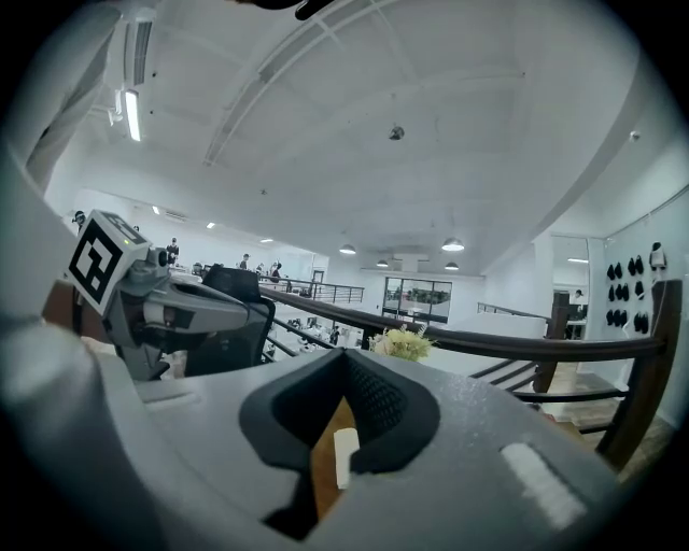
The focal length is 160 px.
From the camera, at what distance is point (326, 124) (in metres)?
1.992

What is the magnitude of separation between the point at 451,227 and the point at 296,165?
4.237m

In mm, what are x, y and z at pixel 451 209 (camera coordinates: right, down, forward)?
(2610, -1519, 3374)

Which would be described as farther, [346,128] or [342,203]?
[342,203]

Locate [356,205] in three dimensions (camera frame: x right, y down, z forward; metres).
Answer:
(0.345, -1.758, 4.072)

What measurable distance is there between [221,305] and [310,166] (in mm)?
3612

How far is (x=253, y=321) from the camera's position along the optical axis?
0.822 metres

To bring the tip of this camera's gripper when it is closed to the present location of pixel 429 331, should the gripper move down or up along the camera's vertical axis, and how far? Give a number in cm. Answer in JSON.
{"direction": "down", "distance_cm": 17.8}

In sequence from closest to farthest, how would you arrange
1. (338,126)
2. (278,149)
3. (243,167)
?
1. (338,126)
2. (278,149)
3. (243,167)

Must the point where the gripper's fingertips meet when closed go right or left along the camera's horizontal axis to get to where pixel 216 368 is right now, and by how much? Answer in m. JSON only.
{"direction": "left", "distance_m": 0.695}

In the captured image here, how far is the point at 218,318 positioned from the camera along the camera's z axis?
0.133 metres

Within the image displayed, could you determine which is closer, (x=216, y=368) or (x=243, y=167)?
(x=216, y=368)

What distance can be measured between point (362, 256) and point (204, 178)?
528.5 centimetres

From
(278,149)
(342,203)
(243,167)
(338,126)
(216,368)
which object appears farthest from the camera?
(342,203)

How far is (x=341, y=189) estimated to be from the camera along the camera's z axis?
3.595 m

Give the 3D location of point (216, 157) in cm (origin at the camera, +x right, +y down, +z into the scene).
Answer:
(-266.9, -241.2, 247.7)

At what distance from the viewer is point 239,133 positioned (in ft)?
6.716

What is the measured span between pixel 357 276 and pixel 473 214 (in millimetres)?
4017

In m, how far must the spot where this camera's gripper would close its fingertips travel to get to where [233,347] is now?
0.951

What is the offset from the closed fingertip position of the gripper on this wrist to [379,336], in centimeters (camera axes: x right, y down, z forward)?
(11.0, 13.3, 34.0)

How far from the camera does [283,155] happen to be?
268.1 cm

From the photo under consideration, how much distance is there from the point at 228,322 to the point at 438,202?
14.028 ft

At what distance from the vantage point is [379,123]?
73.66 inches

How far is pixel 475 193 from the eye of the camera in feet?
8.756

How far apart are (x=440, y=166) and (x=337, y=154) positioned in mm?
1903

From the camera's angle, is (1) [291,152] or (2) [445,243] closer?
(1) [291,152]

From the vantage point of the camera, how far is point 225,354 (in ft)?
2.373
